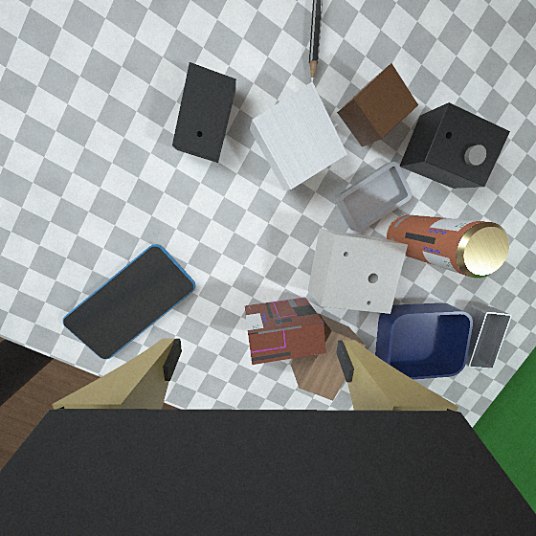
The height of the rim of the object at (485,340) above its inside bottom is 2.8 centimetres.
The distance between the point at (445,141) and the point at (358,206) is 11.3 centimetres.
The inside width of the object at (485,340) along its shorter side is 3.8 centimetres.
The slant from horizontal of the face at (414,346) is 0°.
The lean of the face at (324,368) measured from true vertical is 90°.
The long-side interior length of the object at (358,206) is 7.6 centimetres.
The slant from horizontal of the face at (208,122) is 0°.
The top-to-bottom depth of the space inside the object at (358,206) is 0.8 centimetres.
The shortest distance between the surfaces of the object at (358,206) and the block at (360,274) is 0.4 centimetres.
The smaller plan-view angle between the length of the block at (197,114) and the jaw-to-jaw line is 75°.
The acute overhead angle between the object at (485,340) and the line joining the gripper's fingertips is 83°.
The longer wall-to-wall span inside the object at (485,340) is 8.3 centimetres.
